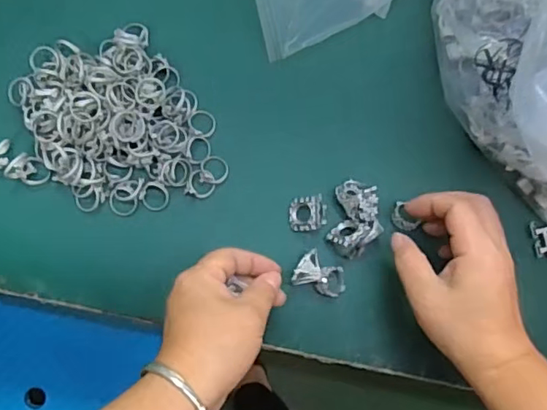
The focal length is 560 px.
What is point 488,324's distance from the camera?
0.349m

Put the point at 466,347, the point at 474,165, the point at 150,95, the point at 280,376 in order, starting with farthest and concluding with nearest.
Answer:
the point at 280,376 > the point at 474,165 > the point at 150,95 > the point at 466,347

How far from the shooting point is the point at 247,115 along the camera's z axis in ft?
1.555

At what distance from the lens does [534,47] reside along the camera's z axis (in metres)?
0.345

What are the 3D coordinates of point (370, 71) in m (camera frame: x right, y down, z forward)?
(0.081, -0.112, 0.470)

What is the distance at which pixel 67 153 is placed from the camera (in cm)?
40.4

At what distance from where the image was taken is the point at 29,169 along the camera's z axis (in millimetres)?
410

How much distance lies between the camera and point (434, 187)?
0.473 m

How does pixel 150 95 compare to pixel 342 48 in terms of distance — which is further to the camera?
pixel 342 48

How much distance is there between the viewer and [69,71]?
0.410 metres

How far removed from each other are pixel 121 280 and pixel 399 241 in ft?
0.686

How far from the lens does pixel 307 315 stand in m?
0.427

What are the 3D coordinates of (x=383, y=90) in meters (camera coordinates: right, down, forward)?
(0.092, -0.096, 0.472)

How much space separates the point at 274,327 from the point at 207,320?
10.8 cm

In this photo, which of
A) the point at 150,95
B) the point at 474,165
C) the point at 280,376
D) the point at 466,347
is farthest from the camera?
the point at 280,376

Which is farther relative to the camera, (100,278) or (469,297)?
(100,278)

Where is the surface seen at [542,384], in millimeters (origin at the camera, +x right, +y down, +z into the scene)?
(156, 104, 332)

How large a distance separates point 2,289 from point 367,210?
0.928 feet

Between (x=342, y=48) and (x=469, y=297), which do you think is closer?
(x=469, y=297)

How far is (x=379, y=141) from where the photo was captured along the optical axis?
0.480 metres

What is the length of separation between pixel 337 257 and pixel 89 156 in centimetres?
20.3

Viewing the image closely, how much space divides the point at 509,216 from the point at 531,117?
0.461ft

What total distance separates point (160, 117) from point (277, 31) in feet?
0.364
